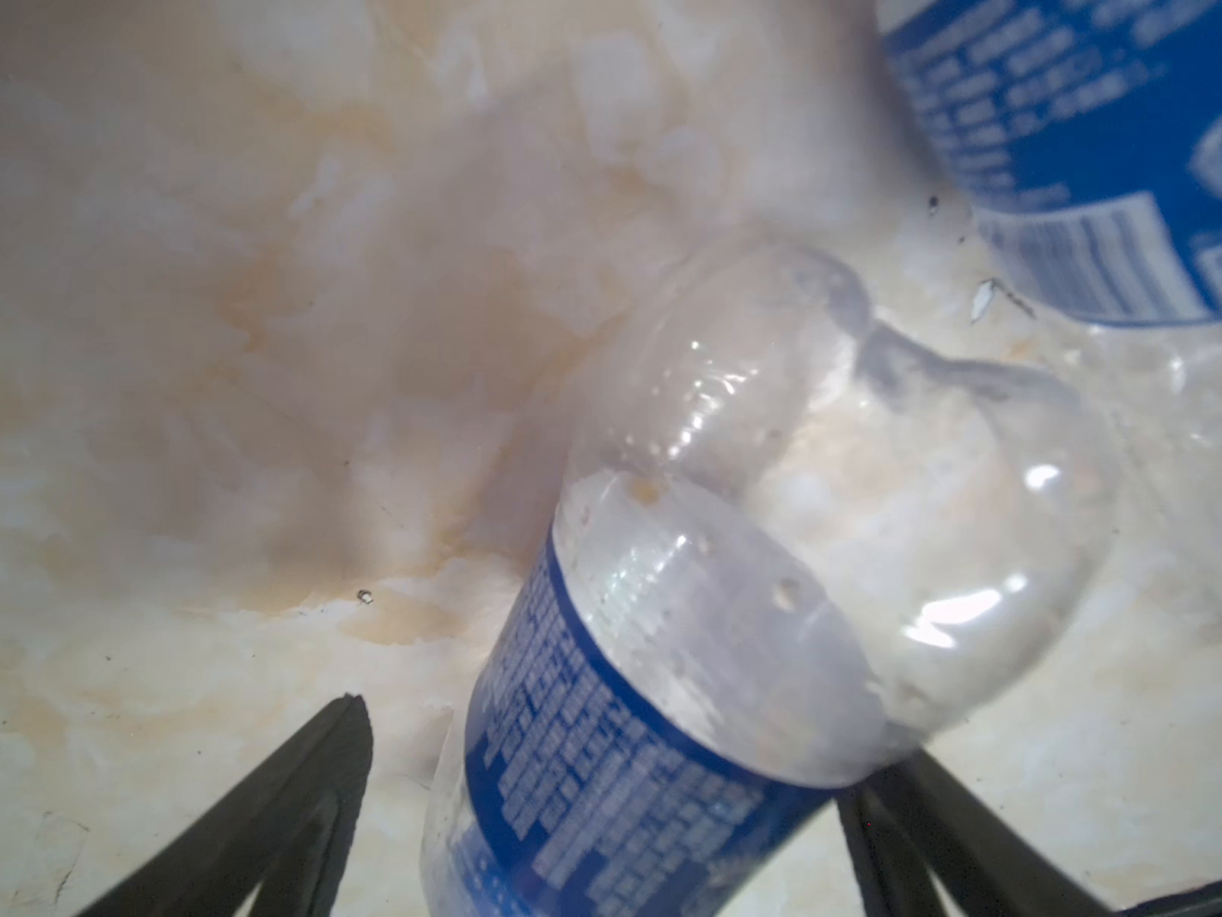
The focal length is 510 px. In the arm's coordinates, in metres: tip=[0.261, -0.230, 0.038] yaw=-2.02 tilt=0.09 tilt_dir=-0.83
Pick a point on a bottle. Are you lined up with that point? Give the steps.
Bottle: pixel (1122, 122)
Spot straight below the gripper: (589, 732)
Gap right in the image ≈ 0.051 m
Gap up in the image ≈ 0.090 m
Image right, in the arm's axes = (cos(yaw), sin(yaw)) = (cos(-2.02), sin(-2.02)) = (-0.434, -0.901)
Image up, in the arm's axes = (-sin(yaw), cos(yaw)) = (0.901, -0.434)
Move = gap right × image right + gap up × image up = 0.051 × (-0.434, -0.901) + 0.090 × (0.901, -0.434) = (0.059, -0.085) m
Target = tip + move = (0.261, -0.230) + (0.059, -0.085) = (0.320, -0.315) m
Length of the move = √(0.059² + (-0.085)²) = 0.103 m
Lined up (within 0.02 m)? 0.103 ≥ 0.02, so no
